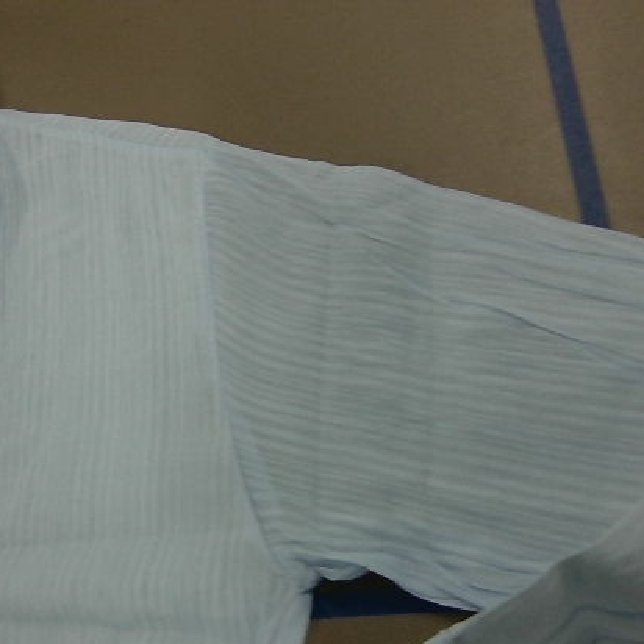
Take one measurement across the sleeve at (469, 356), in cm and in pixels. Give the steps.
Actual span ≈ 16.4 cm
Edges: (426, 597), (497, 202)
Span in pixels = sqrt((497 - 426)^2 + (597 - 202)^2) = 401 px
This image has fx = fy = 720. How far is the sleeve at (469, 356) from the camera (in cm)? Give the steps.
Depth = focal length * actual span / span in pixels = 720 * 16.4 / 401 = 29.4 cm
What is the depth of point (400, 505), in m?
0.284
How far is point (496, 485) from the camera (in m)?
0.274
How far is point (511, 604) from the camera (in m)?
0.209
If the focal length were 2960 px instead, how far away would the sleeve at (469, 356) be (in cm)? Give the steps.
Depth = focal length * actual span / span in pixels = 2960 * 16.4 / 401 = 121.1 cm
